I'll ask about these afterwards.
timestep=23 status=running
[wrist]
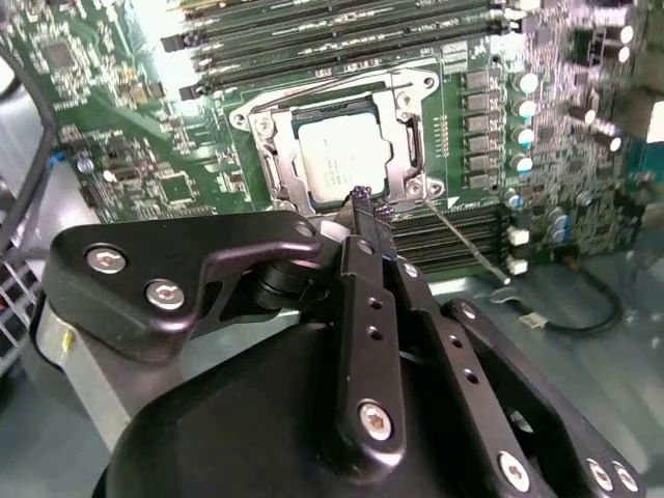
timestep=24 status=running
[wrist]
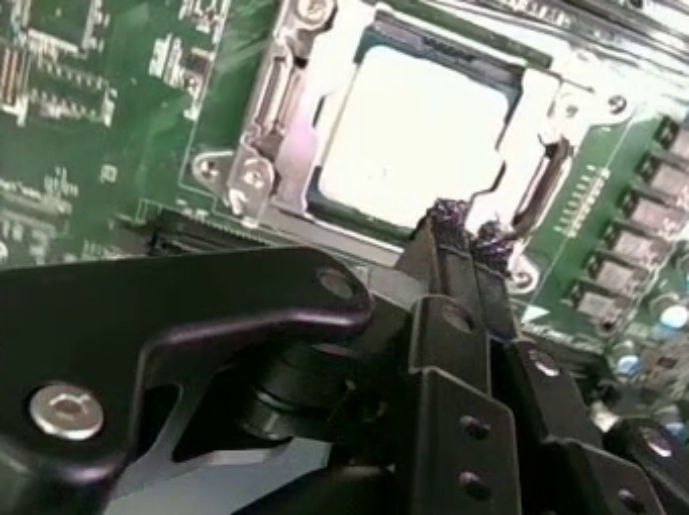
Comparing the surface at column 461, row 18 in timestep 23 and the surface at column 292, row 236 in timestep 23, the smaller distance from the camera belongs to the surface at column 292, row 236 in timestep 23.
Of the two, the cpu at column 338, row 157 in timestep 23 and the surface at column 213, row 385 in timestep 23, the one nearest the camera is the surface at column 213, row 385 in timestep 23.
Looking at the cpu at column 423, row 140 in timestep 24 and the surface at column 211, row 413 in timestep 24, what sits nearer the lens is the surface at column 211, row 413 in timestep 24.
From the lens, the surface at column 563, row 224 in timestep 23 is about 22.7 cm away.
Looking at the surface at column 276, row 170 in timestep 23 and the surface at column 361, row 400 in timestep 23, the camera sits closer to the surface at column 361, row 400 in timestep 23.
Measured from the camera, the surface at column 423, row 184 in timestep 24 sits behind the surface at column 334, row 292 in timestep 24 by 10.3 cm.
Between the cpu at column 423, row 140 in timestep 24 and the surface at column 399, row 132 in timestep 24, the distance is 0.7 cm.
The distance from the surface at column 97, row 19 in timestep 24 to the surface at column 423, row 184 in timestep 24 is 9.1 cm.
